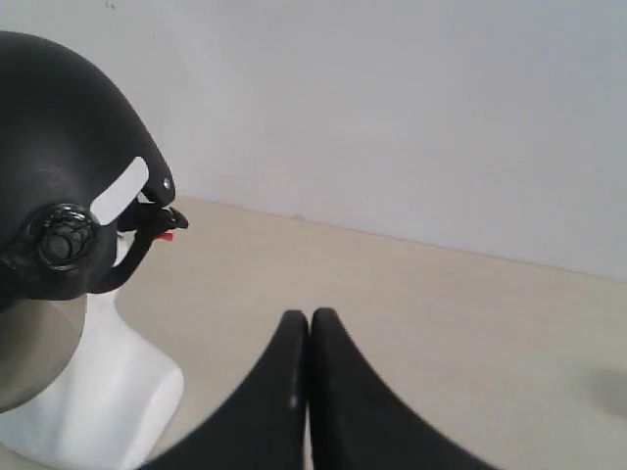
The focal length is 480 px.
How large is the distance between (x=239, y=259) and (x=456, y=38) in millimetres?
451

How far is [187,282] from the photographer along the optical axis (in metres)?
0.735

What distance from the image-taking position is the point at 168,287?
2.384 feet

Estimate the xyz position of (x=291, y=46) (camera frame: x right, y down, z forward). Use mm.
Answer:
(-29, -231, 672)

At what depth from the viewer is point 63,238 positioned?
0.967 feet

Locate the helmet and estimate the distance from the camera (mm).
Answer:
(59, 157), 299 mm

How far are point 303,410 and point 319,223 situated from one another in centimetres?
76.9

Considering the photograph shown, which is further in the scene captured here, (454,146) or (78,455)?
(454,146)

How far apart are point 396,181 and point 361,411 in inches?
27.27

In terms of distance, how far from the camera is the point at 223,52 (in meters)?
0.708

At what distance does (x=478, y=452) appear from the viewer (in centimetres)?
50.5

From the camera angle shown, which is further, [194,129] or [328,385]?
[194,129]

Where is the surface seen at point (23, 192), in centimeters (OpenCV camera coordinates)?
(-16.5, -1.2, 27.9)

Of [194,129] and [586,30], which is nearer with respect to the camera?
[586,30]

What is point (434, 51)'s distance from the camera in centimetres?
62.0

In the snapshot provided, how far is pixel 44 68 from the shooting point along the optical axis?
31.3cm

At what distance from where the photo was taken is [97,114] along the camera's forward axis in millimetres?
330

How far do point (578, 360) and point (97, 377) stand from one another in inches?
21.63
